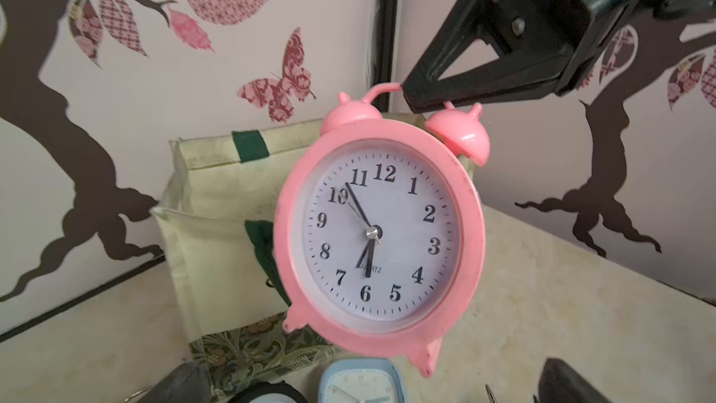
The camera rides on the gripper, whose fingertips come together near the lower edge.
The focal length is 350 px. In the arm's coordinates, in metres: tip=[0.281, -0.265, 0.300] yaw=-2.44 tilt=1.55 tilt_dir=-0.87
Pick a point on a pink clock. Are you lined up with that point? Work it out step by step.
Pink clock: pixel (379, 234)
Spot straight below the gripper: below the image
Offset right in the image ≈ 0.007 m
Offset up in the image ≈ 0.073 m
Image right, in the arm's axes = (cos(yaw), sin(yaw)) = (cos(-2.44), sin(-2.44)) = (-0.764, -0.645)
Image up, in the arm's axes = (-sin(yaw), cos(yaw)) = (0.645, -0.764)
Move = offset right * image right + offset up * image up = 0.007 * (-0.764, -0.645) + 0.073 * (0.645, -0.764) = (0.042, -0.060) m
Target = tip + move = (0.281, -0.265) + (0.042, -0.060) = (0.323, -0.325) m
Length of the move = sqrt(0.042^2 + (-0.060)^2) = 0.073 m
Lined up (within 0.02 m)? 0.073 >= 0.02, so no
